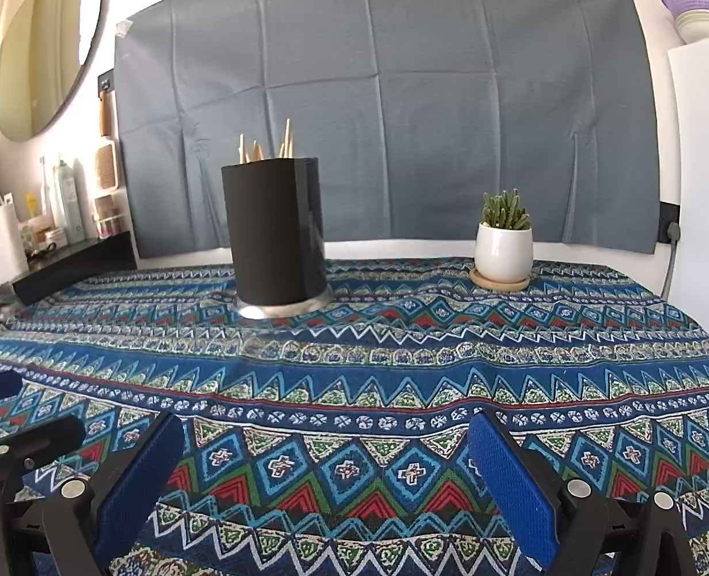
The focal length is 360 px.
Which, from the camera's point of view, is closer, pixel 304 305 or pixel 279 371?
pixel 279 371

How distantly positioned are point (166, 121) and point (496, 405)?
2.515 ft

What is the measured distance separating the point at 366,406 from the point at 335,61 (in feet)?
1.92

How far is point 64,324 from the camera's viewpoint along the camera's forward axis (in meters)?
0.37

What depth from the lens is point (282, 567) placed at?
115 millimetres

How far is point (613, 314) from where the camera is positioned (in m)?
0.34

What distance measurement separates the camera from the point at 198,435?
19.7 centimetres

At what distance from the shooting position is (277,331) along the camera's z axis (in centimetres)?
33.3

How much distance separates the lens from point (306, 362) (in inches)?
11.06

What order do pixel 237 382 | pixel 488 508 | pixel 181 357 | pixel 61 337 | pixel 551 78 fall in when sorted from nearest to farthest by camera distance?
pixel 488 508, pixel 237 382, pixel 181 357, pixel 61 337, pixel 551 78

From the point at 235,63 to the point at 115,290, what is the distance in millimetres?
483

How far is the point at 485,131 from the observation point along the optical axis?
55.8 centimetres

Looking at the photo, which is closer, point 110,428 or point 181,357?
point 110,428

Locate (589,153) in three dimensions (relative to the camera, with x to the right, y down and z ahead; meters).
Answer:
(0.454, -0.264, 0.537)

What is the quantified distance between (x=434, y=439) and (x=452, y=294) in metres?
0.23

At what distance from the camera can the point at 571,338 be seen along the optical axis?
0.29m

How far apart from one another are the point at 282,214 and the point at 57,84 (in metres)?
0.91

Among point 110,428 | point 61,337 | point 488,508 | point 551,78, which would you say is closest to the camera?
point 488,508

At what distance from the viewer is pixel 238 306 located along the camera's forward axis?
393mm

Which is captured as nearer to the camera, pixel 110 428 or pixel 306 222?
pixel 110 428

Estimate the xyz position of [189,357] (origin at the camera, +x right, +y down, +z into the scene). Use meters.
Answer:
(-0.147, 0.061, 0.290)

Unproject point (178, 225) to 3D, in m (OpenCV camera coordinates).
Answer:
(-0.376, -0.142, 0.696)

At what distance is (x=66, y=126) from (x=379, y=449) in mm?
1032
